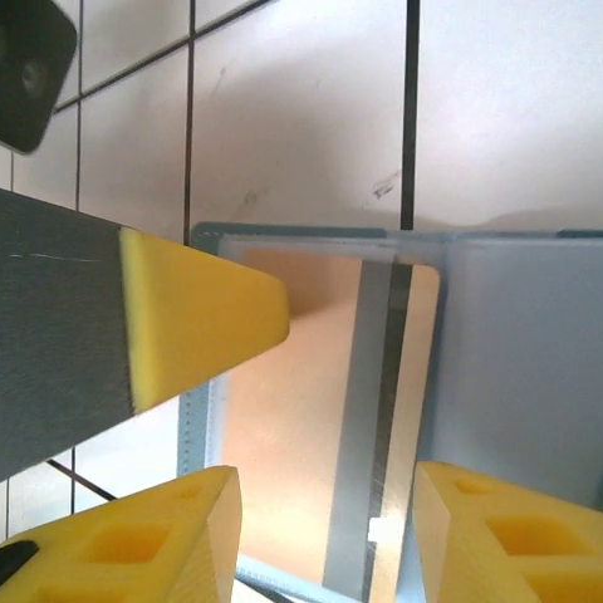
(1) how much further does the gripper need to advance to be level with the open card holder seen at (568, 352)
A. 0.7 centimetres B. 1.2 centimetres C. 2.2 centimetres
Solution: C. 2.2 centimetres
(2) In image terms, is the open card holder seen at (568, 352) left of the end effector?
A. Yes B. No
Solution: B. No
